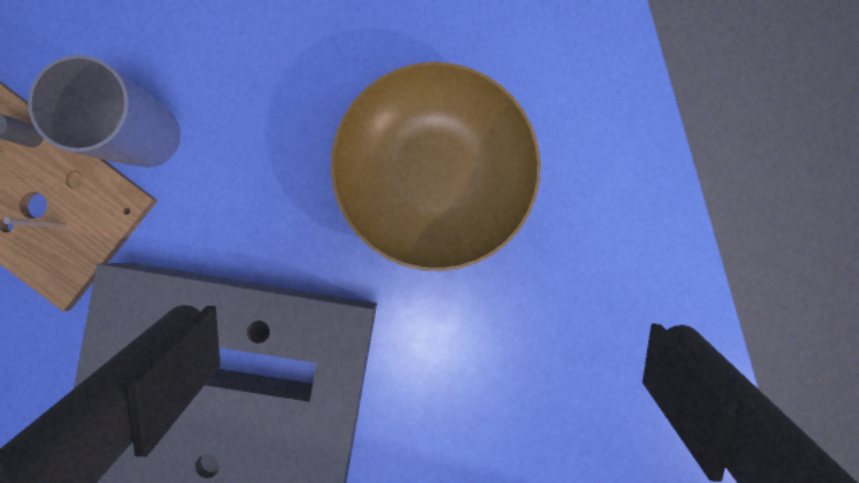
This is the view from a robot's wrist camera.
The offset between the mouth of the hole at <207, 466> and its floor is 1.2 centimetres.
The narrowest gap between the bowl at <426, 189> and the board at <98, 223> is 16.3 centimetres.
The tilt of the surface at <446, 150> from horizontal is 0 deg.
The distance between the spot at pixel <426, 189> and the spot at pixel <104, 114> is 28.2 centimetres.
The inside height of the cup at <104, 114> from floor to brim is 9.9 centimetres.
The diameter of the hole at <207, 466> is 1.9 centimetres.
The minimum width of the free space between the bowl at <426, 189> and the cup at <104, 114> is 13.8 centimetres.
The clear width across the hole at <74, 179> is 1.6 centimetres.
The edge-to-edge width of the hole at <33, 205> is 2.3 centimetres.
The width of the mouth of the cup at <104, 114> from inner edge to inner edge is 6.4 centimetres.
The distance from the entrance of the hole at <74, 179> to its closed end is 0.4 centimetres.
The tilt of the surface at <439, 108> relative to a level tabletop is 30 deg.
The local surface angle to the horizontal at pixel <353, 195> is 48 deg.
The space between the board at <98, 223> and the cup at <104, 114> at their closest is 1.1 centimetres.
